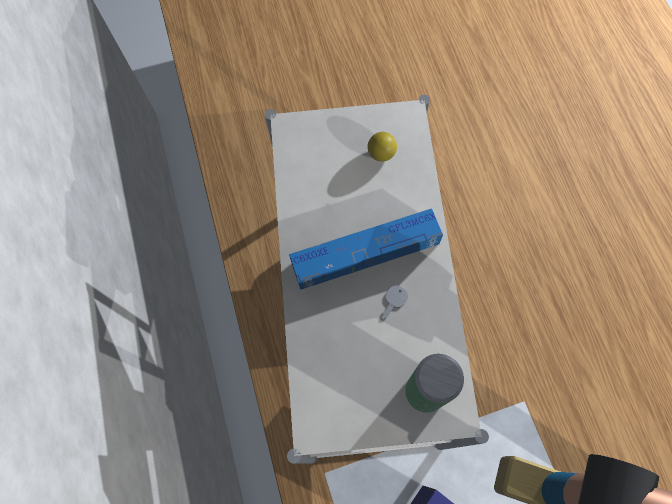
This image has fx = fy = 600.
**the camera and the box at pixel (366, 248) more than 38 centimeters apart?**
yes

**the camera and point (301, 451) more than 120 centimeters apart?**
no

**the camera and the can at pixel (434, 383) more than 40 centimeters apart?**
yes

